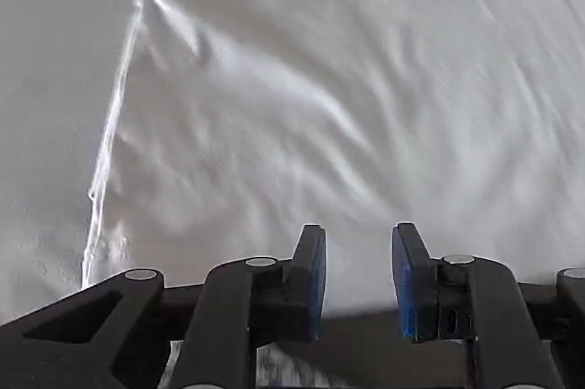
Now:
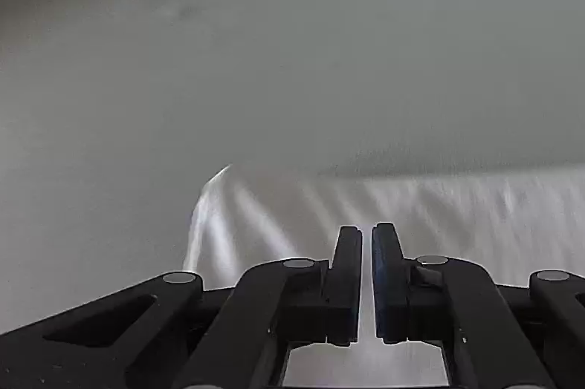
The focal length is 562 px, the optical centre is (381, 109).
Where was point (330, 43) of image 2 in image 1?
out of view
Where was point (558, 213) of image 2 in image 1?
out of view
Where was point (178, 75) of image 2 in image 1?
out of view
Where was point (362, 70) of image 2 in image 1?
out of view
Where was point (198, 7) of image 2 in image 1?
out of view
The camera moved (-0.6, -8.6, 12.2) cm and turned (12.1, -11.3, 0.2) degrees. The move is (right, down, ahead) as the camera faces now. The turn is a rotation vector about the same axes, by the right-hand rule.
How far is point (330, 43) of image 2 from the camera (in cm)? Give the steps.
In image 1: out of view, so can't triangulate
Depth ≈ 36.1 cm
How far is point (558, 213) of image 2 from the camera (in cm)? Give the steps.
In image 1: out of view, so can't triangulate
Depth ≈ 26.0 cm
